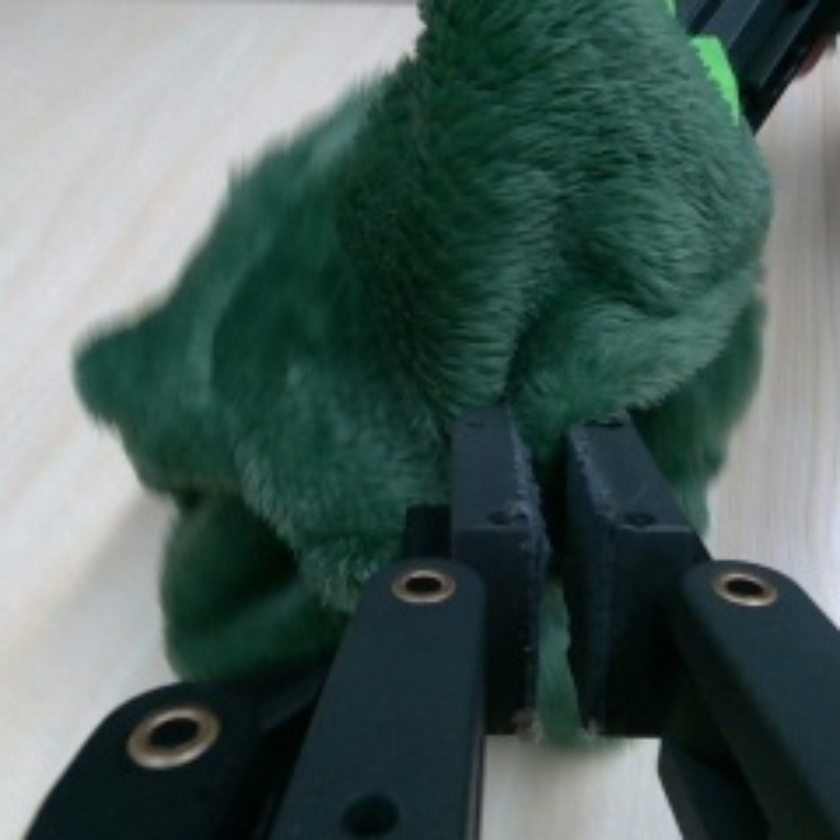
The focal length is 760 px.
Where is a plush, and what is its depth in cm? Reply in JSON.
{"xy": [481, 246], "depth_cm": 9.4}
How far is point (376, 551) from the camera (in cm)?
10.0
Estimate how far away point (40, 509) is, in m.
0.200
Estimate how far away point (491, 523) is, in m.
0.078
